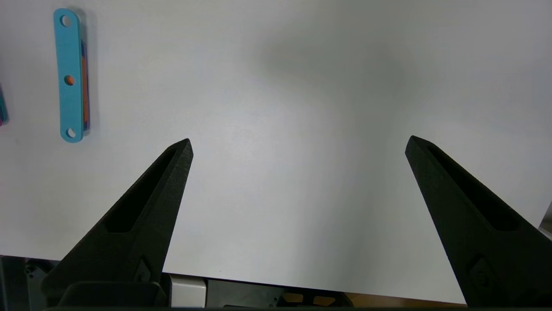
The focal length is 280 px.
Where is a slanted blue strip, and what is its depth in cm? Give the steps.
Pixel: (67, 33)
Opposite edges: (58, 76), (81, 74)
Size in pixels = √((81 − 58)² + (76 − 74)²) = 23 px
Actual size ≈ 2.1 cm
Distance from the camera = focal length × actual size / size in pixels = 280 × 2.1 / 23 = 25.6 cm
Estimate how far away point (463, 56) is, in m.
0.263
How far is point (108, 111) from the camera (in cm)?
27.3
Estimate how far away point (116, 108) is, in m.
0.272
